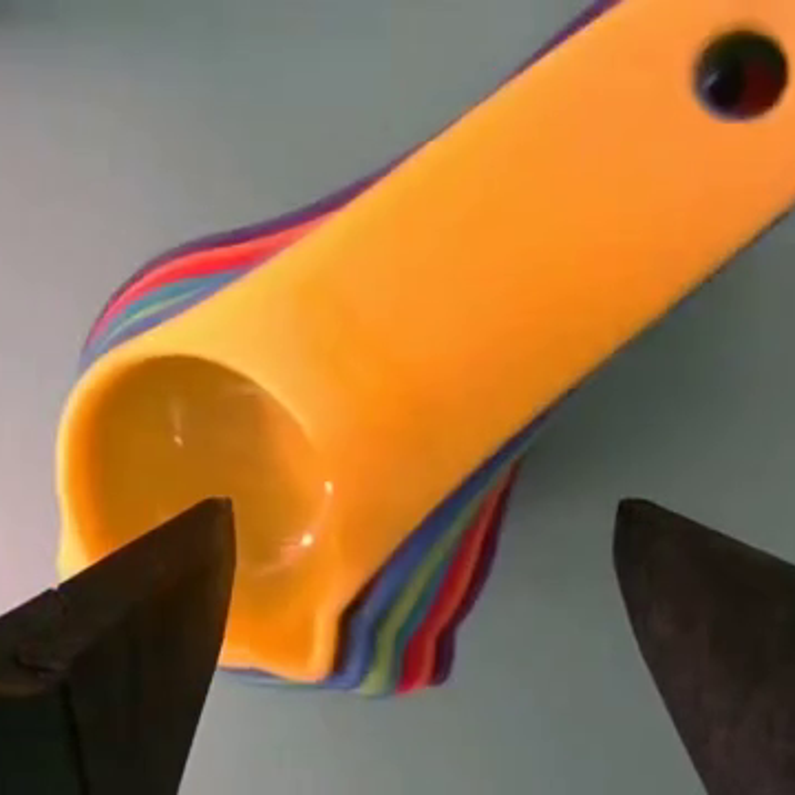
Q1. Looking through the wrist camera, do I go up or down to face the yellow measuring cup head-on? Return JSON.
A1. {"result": "up"}

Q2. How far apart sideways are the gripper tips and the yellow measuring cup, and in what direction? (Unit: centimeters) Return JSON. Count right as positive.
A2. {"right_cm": -1.5}

